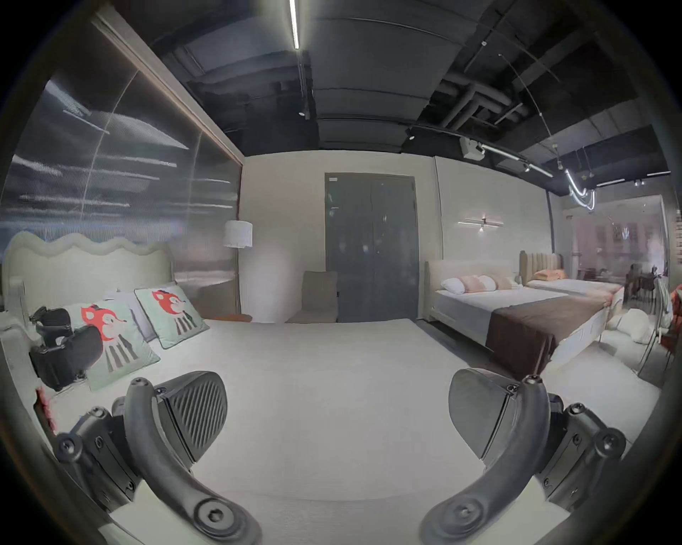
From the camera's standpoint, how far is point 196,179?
1.718 meters

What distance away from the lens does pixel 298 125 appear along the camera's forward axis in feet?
9.295

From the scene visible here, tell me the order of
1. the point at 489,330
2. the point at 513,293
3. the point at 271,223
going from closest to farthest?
the point at 489,330 < the point at 513,293 < the point at 271,223

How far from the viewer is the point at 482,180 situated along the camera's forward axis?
2.973m

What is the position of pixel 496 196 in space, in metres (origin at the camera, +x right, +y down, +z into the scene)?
(3.024, -1.520, 2.998)

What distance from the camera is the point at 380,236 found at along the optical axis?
3.004 m

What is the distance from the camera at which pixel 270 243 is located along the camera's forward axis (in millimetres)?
2916

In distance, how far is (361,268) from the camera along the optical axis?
3021mm

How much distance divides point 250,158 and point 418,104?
268.7 centimetres

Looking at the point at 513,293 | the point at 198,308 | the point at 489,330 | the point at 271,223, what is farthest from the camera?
the point at 271,223

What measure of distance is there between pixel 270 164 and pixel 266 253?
1.476m

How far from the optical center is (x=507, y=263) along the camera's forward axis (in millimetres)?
2971

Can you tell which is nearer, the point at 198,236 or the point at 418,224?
the point at 198,236

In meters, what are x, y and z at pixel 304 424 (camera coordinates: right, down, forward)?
(-0.099, 0.415, 0.449)

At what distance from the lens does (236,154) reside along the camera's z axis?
98.23 inches

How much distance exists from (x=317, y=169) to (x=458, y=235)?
2.549m

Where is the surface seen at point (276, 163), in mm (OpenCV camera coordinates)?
(-1054, -1794, 2861)

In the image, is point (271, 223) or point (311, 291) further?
point (271, 223)

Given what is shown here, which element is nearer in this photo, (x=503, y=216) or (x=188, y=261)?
(x=188, y=261)

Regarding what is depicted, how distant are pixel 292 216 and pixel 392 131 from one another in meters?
1.958

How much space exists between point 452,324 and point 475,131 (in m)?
3.788

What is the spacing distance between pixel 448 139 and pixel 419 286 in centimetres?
288.5

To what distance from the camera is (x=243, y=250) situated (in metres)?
2.895
